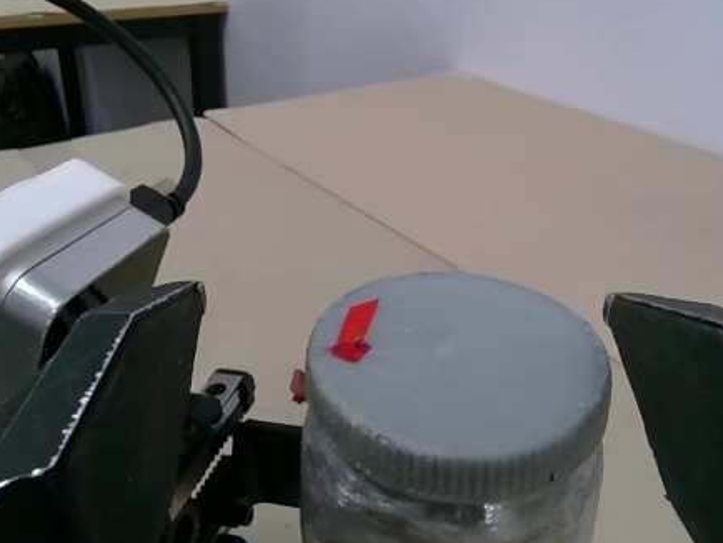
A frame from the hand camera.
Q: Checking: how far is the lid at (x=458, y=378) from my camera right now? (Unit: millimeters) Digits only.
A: 91
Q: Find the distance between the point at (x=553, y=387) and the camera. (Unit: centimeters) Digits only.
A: 9.2
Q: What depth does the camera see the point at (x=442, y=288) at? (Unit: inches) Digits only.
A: 4.1
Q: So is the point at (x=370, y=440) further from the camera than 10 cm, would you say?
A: No
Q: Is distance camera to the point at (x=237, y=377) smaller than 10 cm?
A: No
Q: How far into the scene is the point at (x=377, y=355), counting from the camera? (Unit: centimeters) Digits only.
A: 9.5
